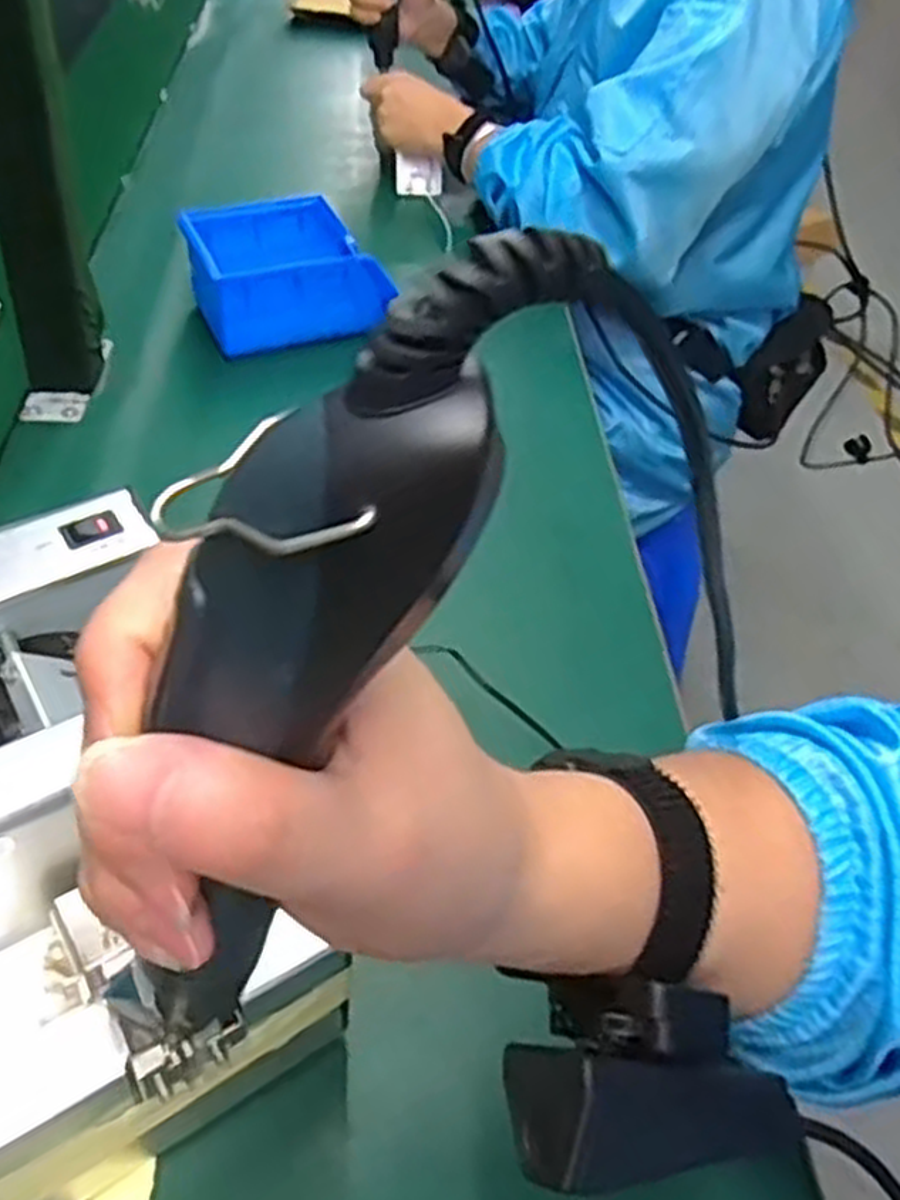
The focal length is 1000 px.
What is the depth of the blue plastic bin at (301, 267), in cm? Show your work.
Opposite edges: (197, 309), (387, 273)
Physical size ≈ 14.5 cm
Size in the image = √((387 - 197)² + (309 - 273)²) = 193 px
Depth = focal length · physical size / size in the image = 1000 · 14.5 / 193 = 75.1 cm
